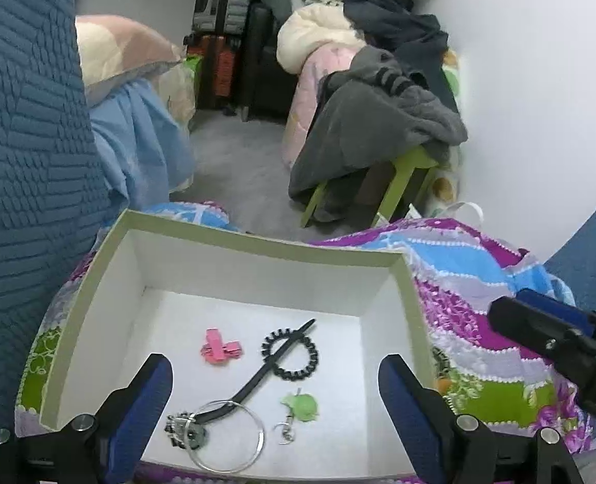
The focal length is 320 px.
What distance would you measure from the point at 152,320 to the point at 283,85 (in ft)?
4.55

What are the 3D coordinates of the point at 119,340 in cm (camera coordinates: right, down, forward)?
(-15.7, 8.5, 23.9)

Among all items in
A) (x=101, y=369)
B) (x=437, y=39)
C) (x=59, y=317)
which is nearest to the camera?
(x=59, y=317)

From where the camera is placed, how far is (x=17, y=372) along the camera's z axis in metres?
0.16

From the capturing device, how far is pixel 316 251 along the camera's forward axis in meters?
0.25

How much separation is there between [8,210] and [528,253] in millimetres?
719

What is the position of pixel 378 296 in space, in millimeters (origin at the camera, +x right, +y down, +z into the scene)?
(79, 52, 299)

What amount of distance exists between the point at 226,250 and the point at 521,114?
32.47 inches

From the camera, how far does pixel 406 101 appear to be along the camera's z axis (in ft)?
2.27

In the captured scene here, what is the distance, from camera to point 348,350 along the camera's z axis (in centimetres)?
31.0

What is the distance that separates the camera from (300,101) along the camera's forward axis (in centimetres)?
110.8

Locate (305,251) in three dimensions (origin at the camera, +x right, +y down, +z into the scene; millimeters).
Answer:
(6, 7, 251)

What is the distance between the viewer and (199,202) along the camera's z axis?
1.05 m

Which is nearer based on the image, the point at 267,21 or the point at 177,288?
the point at 177,288

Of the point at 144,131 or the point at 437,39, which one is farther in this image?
the point at 437,39

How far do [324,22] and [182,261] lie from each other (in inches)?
45.20

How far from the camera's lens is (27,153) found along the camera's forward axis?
0.17m

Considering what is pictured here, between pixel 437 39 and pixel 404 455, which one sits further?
pixel 437 39

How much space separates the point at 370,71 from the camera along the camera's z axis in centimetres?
72.3

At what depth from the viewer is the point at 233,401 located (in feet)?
0.78

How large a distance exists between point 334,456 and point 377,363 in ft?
0.31

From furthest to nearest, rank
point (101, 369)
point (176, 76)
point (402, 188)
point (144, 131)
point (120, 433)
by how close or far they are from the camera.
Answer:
1. point (402, 188)
2. point (176, 76)
3. point (144, 131)
4. point (101, 369)
5. point (120, 433)

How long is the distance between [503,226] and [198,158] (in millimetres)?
1121
